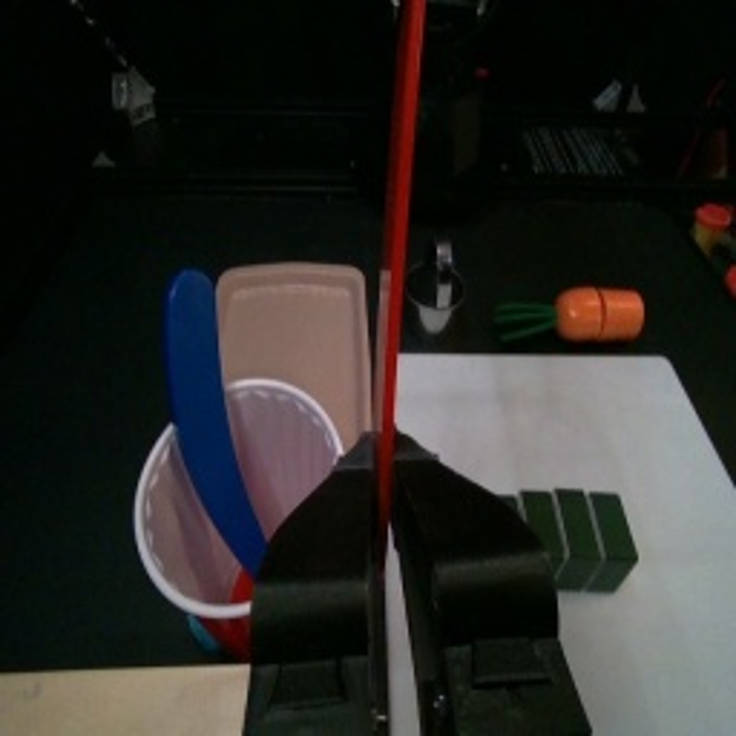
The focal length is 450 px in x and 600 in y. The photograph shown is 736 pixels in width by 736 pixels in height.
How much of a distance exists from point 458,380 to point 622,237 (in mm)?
286

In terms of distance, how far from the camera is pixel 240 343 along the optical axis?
16.12 inches

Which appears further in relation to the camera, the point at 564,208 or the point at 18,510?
the point at 564,208

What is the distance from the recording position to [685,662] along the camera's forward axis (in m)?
0.274

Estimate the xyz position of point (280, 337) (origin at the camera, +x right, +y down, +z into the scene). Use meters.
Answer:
(-0.081, -0.024, 0.415)

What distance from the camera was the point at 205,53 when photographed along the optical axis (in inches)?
24.00

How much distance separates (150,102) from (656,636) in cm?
72.9

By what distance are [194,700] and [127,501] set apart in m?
0.193

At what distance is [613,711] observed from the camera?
0.258m

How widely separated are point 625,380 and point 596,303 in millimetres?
58

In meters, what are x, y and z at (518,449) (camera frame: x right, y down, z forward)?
(0.119, 0.046, 0.355)

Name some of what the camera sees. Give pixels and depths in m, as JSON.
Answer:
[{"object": "white board", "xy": [547, 418], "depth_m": 0.374}, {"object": "sushi roll", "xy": [573, 533], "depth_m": 0.277}]

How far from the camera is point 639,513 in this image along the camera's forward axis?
1.077 ft

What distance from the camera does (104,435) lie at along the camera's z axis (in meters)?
0.354

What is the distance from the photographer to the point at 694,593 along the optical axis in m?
0.297

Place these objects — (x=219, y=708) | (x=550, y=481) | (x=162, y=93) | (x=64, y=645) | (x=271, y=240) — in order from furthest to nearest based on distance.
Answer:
(x=162, y=93)
(x=271, y=240)
(x=550, y=481)
(x=64, y=645)
(x=219, y=708)

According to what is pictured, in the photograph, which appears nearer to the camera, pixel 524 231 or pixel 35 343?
pixel 35 343

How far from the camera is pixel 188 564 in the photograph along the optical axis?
0.758 feet
